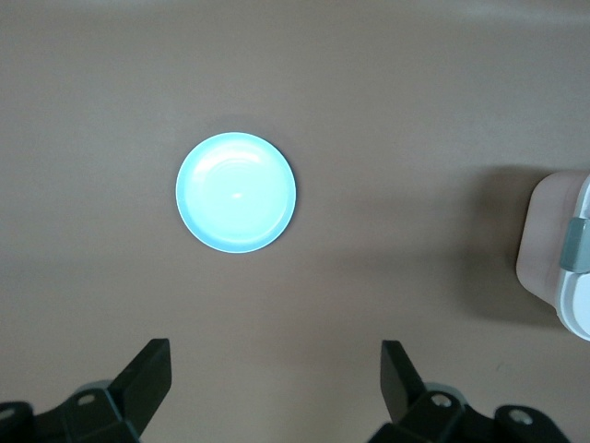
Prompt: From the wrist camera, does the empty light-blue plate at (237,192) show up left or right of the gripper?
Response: left

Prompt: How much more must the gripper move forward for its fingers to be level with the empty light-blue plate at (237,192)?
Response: 16.1 inches

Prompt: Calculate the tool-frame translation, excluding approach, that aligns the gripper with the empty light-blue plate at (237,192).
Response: left: 3.4 inches and up: 3.1 inches

